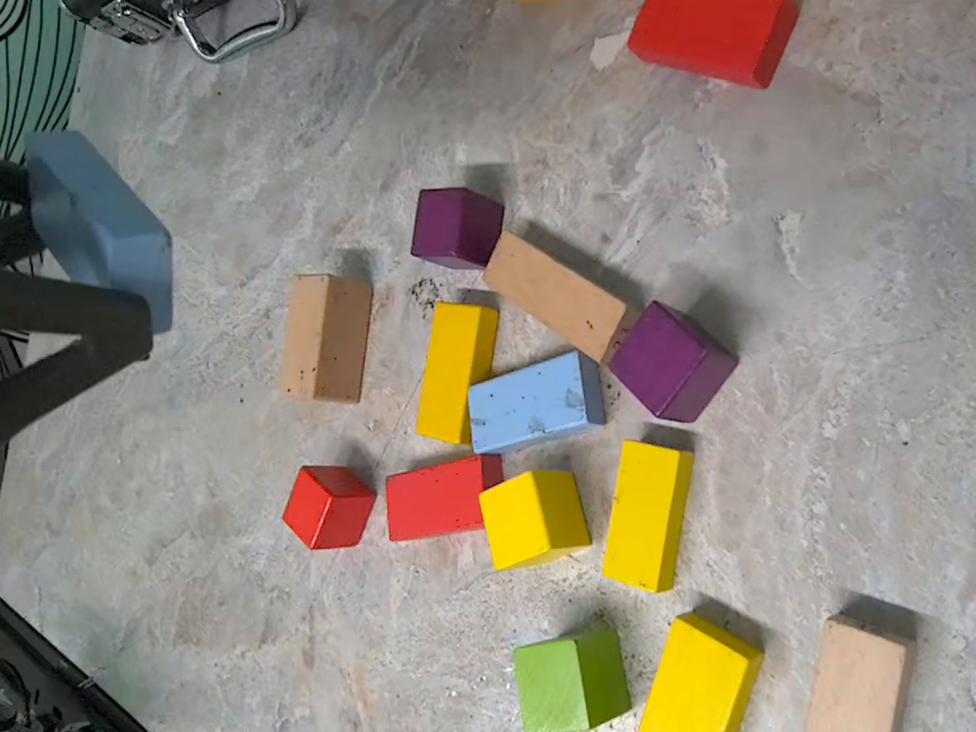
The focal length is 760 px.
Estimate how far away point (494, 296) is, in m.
0.354
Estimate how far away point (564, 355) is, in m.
0.330
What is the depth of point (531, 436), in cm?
31.8
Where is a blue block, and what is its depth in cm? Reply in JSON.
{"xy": [541, 402], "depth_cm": 31.6}
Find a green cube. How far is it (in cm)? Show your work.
Location: (571, 680)
Endpoints: (519, 692), (624, 670)
Apparent size = sqrt((624 - 519)^2 + (692 - 670)^2) = 107 px
Real size ≈ 4.1 cm
Depth = focal length * real size / apparent size = 760 * 4.1 / 107 = 29.1 cm
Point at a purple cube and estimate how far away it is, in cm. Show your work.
Location: (669, 365)
Endpoints: (628, 333), (711, 397)
Apparent size = sqrt((711 - 628)^2 + (397 - 333)^2) = 105 px
Real size ≈ 3.7 cm
Depth = focal length * real size / apparent size = 760 * 3.7 / 105 = 26.8 cm
